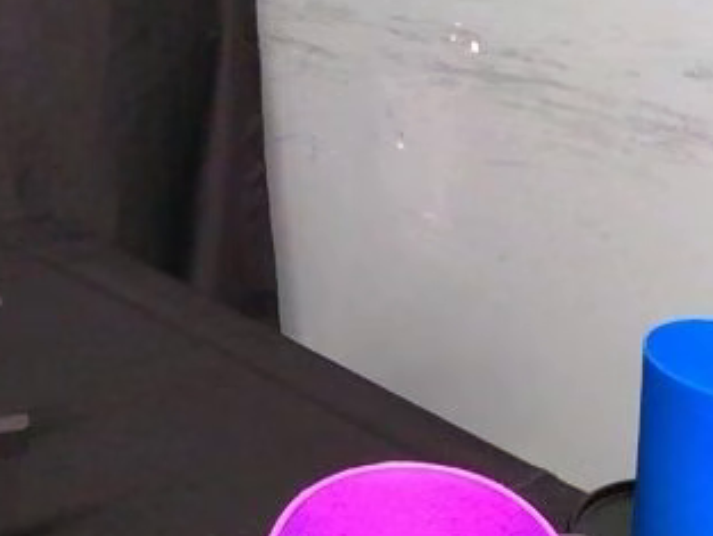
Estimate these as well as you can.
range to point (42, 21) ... 83.9 cm.
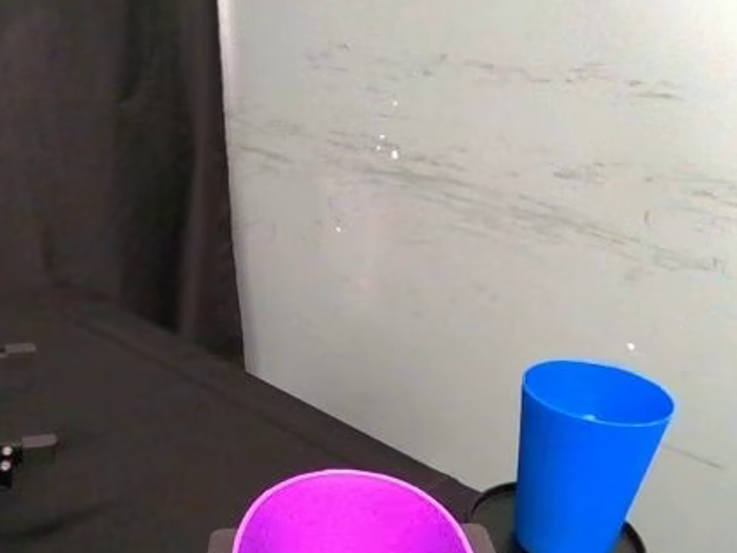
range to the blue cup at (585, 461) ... 28.6 cm.
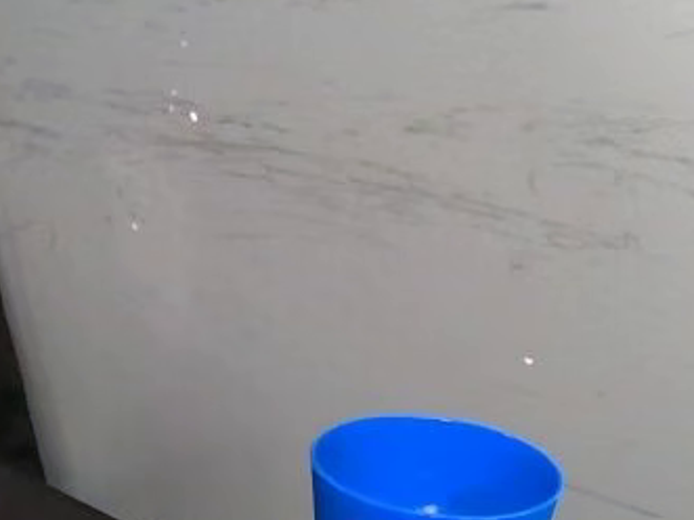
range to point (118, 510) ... 95.0 cm.
